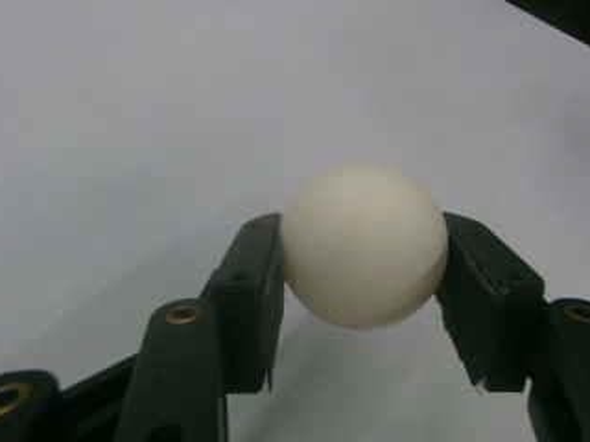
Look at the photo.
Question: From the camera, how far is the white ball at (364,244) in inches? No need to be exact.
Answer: Roughly 3 inches.

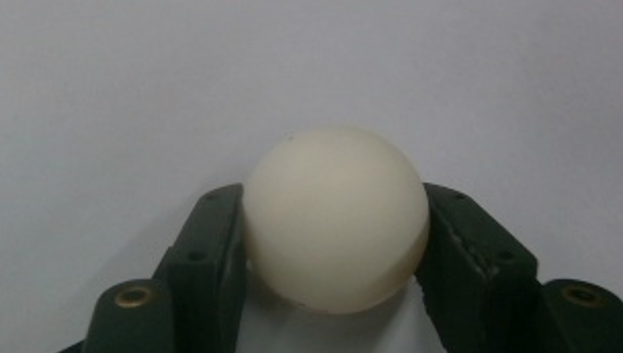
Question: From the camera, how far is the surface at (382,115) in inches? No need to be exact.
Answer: Roughly 6 inches.

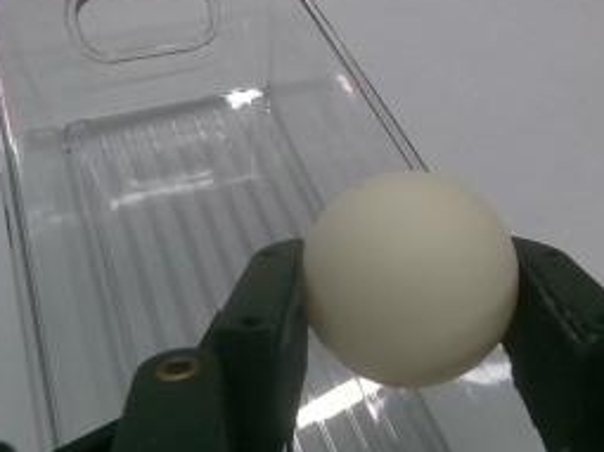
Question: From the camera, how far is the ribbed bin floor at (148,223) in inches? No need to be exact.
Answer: Roughly 8 inches.

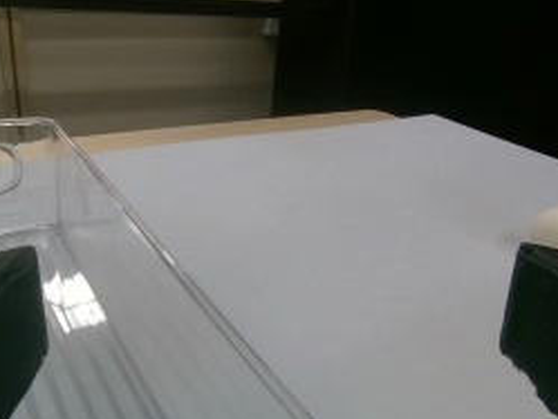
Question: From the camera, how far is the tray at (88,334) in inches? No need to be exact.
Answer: Roughly 9 inches.

